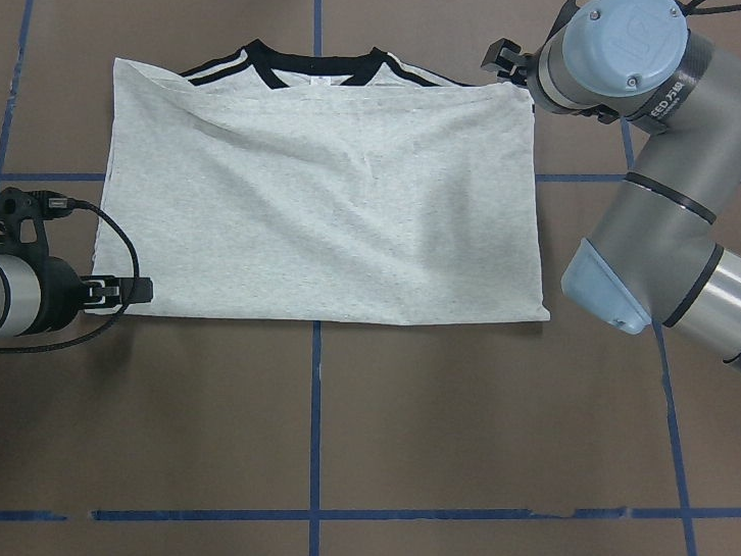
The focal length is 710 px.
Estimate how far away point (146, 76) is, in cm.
90.2
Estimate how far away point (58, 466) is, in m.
0.769
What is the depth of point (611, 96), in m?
0.545
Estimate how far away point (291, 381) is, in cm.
80.9
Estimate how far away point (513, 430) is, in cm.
79.2
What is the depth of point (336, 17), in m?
0.985
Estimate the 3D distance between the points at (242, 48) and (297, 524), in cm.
60.9
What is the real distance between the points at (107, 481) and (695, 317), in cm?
59.6
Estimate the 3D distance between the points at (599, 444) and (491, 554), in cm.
17.1
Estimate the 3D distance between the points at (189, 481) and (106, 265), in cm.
26.6
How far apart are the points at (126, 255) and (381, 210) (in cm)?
31.1
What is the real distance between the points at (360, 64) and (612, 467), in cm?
58.1
